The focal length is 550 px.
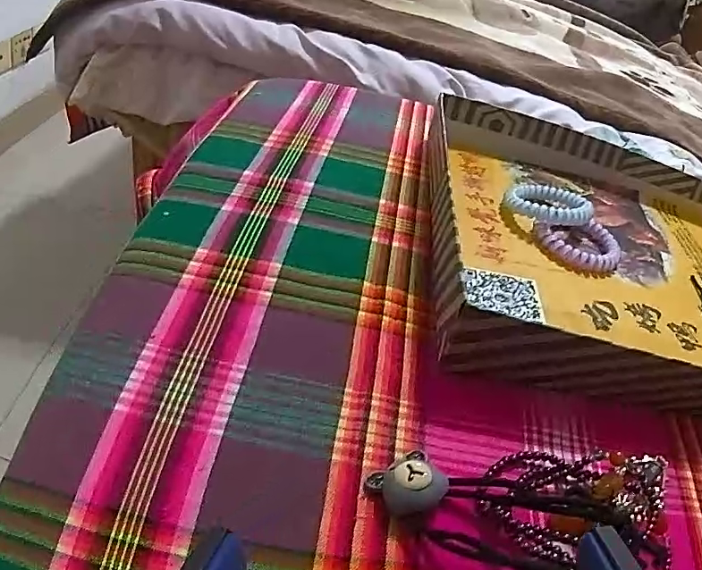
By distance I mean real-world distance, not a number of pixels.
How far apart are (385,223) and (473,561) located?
0.590ft

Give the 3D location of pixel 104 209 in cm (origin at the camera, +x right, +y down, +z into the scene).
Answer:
(-52.9, -17.9, 109.7)

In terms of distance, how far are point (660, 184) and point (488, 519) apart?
336mm

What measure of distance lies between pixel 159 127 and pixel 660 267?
64.1cm

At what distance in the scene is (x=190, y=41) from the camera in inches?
25.43

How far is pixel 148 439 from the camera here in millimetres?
166

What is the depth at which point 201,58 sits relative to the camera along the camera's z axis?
66.3 centimetres

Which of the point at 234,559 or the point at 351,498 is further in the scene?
the point at 351,498

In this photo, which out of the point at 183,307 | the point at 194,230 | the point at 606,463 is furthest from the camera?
the point at 194,230

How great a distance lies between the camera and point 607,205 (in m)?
0.355

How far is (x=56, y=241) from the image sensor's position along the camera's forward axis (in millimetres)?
1002

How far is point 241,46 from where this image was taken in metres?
0.649

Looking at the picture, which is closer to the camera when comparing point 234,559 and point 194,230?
point 234,559

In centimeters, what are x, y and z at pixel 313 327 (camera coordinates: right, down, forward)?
(-1.5, 1.7, 21.8)

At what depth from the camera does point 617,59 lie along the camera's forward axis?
1.208 meters

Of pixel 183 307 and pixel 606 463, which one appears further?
pixel 183 307

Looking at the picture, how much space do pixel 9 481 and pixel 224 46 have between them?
24.67 inches

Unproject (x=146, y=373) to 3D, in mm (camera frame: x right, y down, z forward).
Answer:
(-74, 29, 186)

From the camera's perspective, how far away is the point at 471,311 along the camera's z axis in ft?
0.623

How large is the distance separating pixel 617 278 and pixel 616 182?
140 millimetres

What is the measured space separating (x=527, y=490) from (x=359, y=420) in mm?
63

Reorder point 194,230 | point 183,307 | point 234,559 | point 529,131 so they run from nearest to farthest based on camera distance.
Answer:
point 234,559, point 183,307, point 194,230, point 529,131

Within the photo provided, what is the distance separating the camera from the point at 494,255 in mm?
275
